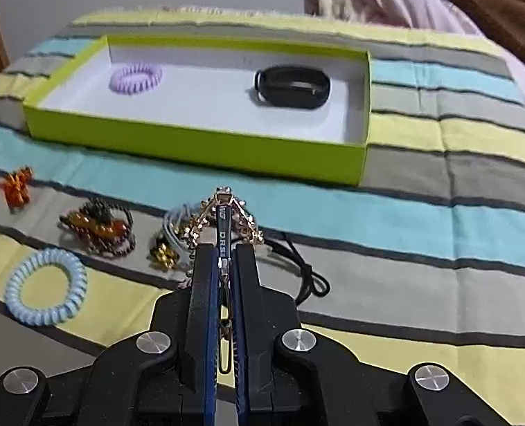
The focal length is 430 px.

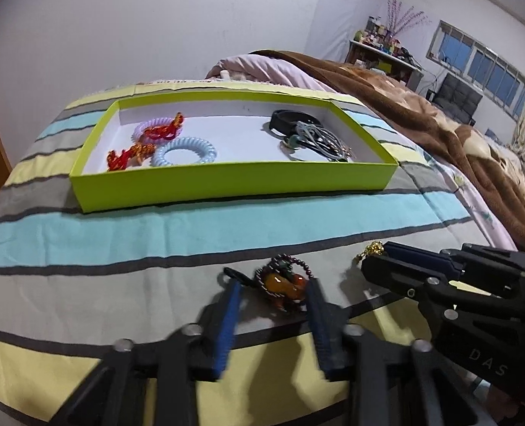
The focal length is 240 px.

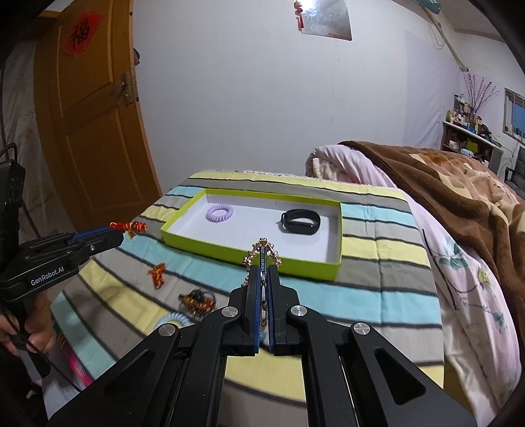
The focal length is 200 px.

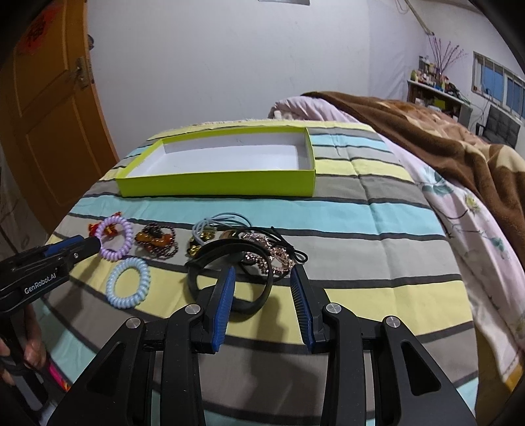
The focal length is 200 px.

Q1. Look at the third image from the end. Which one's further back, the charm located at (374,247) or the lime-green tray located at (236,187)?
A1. lime-green tray

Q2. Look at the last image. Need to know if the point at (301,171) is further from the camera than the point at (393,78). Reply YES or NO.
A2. NO.

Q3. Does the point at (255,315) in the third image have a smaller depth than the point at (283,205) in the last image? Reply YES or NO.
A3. YES.

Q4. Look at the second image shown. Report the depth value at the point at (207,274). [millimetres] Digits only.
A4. 131

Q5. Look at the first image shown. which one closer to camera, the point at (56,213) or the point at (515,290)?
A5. point at (515,290)

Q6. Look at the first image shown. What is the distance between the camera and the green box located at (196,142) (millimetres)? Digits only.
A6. 291

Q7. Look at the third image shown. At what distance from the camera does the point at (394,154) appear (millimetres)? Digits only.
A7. 610

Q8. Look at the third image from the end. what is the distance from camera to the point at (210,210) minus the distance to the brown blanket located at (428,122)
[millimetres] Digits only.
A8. -419

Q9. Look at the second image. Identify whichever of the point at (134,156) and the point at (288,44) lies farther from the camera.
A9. point at (288,44)

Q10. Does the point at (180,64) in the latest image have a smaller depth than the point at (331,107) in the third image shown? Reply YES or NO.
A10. YES.

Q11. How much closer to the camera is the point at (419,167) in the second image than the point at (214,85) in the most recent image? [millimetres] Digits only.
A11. 799

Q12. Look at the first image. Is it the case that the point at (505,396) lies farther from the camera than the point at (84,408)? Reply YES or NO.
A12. YES.

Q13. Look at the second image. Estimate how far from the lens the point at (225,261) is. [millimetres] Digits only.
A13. 140

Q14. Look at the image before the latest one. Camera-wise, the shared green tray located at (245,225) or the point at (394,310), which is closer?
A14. point at (394,310)

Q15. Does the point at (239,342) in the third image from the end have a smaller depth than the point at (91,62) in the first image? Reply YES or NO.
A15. YES.

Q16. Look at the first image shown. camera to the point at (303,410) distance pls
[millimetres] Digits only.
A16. 68

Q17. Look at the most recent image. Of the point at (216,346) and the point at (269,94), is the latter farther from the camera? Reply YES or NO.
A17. YES.

